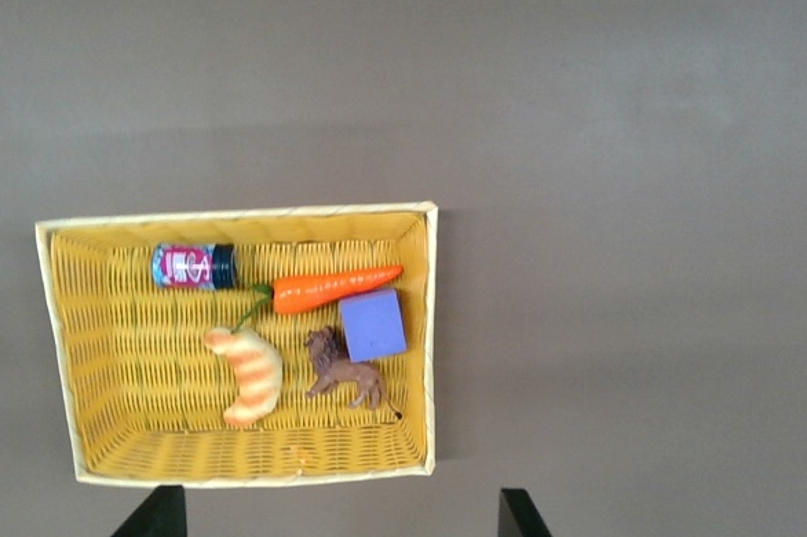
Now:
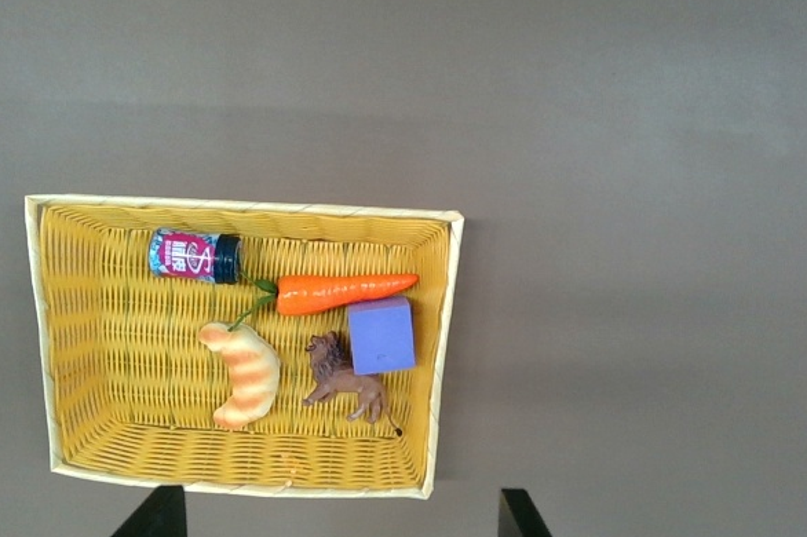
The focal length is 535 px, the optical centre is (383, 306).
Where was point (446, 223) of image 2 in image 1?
[422, 214]
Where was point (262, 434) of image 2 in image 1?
[271, 430]
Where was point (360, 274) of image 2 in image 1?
[348, 270]
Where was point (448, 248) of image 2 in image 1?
[426, 237]
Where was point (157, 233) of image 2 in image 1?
[158, 248]
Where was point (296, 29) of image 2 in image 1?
[269, 51]
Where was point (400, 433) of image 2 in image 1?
[400, 416]
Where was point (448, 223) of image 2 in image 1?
[424, 214]
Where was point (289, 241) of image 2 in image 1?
[280, 245]
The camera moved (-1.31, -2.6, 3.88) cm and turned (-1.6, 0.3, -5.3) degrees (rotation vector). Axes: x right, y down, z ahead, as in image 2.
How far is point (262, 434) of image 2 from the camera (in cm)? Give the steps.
Match in image 1: (271, 430)
Lens distortion: small
Corrected for the turn = (271, 430) rotated by (1.6, -0.3, 5.3) degrees = (258, 404)
Parallax in y = 404 - 434 = -30 px
Pixels from centre = 404 - 306 = 98 px
Depth = (focal length · move down - pixels from centre · move ahead) / parallax = (535 · (-2.6) - 98 · 3.88) / (-30) = (-1391 - 380.24) / (-30) = -1771.24 / (-30) = 59.0 cm
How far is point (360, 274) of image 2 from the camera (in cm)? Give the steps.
Match in image 1: (348, 270)
Lens distortion: small
Corrected for the turn = (348, 270) rotated by (1.6, -0.3, 5.3) degrees = (349, 252)
Parallax in y = 252 - 274 = -22 px
Pixels from centre = 252 - 306 = -54 px
Depth = (focal length · move down - pixels from centre · move ahead) / parallax = (535 · (-2.6) - (-54) · 3.88) / (-22) = (-1391 - (-209.52)) / (-22) = -1181.48 / (-22) = 53.7 cm
